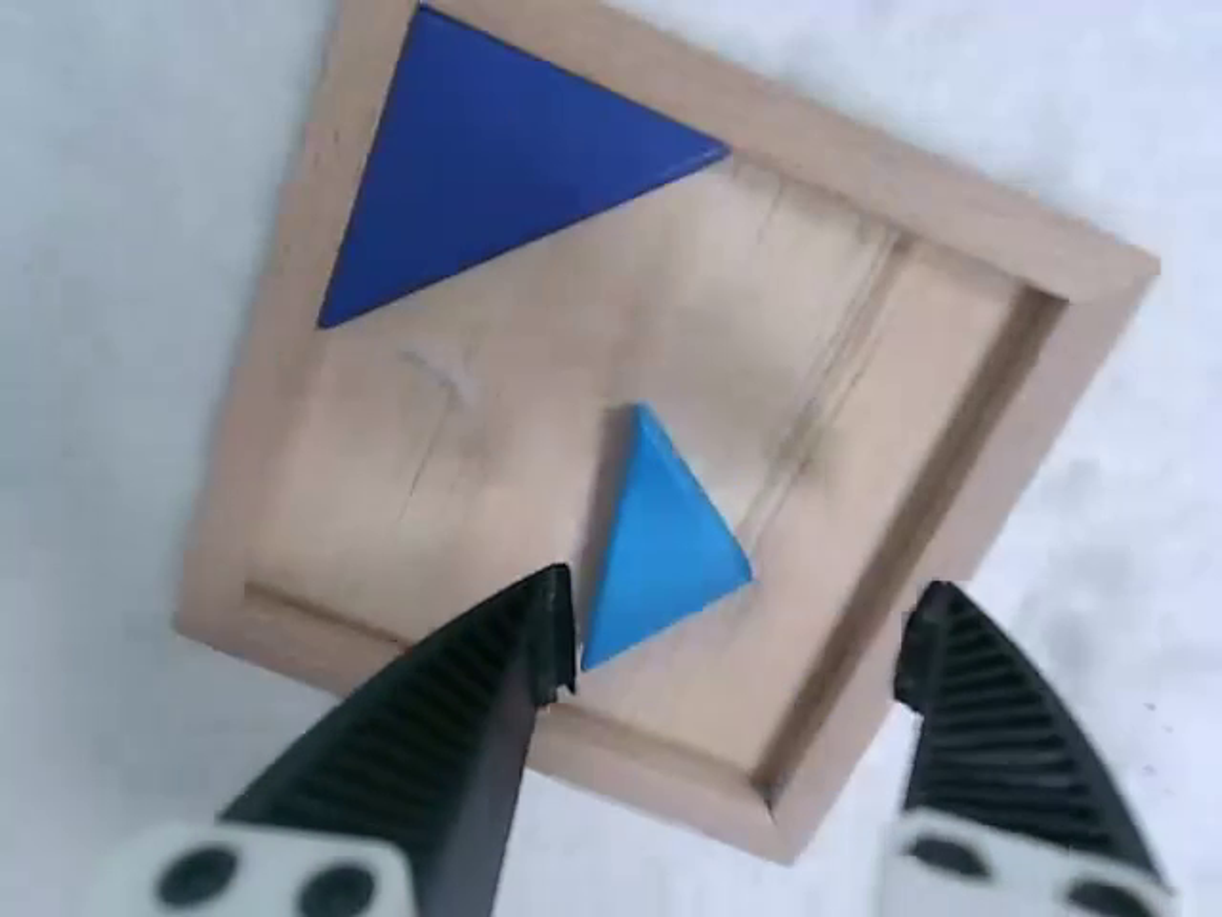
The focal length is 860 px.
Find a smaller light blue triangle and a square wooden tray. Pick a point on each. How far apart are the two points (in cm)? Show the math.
Smaller light blue triangle: pixel (673, 558), depth ≈ 14.0 cm
Square wooden tray: pixel (863, 333), depth ≈ 12.8 cm
Difference across the image ≈ 4.5 cm
Depth difference = 14.0 - 12.8 = 1.2 cm
Straight-line distance = √(difference across the image² + depth difference²) = √(4.5² + 1.2²) = 4.7 cm
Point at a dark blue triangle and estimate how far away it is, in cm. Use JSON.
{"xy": [499, 151], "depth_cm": 11.5}
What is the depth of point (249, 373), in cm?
13.3
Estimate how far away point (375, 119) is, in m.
0.120
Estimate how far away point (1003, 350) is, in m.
0.127
